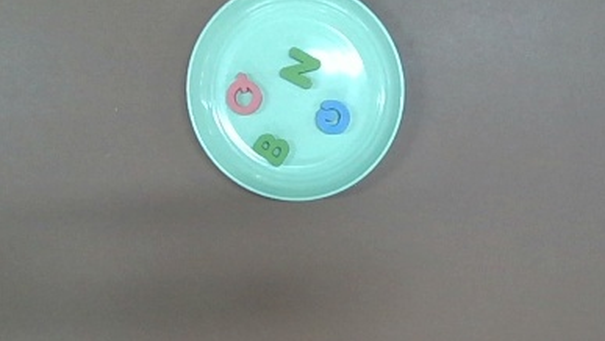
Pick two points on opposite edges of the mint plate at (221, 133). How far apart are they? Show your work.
Actual span ≈ 20.0 cm
Edges: (186, 90), (405, 90)
Span in the image = 405 − 186 = 219 px
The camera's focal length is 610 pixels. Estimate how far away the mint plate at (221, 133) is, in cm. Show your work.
Depth = focal length × actual span ÷ span in the image = 610 × 20.0 ÷ 219 = 55.7 cm
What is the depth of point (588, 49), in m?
0.56
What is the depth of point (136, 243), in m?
0.60
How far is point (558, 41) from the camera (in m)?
0.56
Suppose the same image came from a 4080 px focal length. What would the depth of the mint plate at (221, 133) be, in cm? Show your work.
Depth = focal length × actual span ÷ span in the image = 4080 × 20.0 ÷ 219 = 372.6 cm
